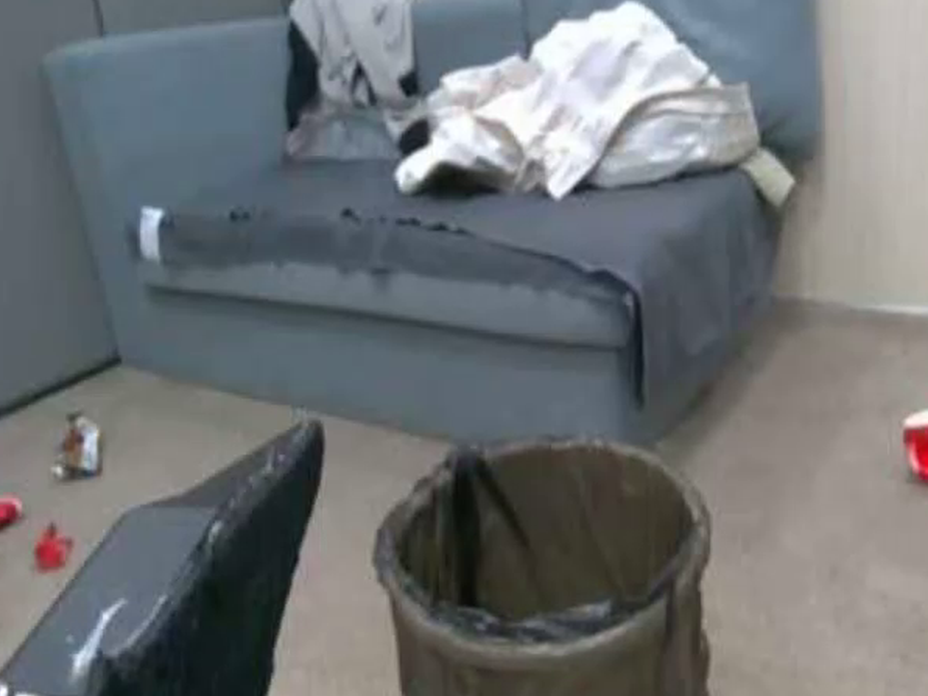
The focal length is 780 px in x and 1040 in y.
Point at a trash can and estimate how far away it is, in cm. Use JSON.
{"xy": [537, 564], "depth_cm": 72.0}
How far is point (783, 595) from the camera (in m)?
0.952
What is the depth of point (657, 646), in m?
0.506
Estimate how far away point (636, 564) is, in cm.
68.6
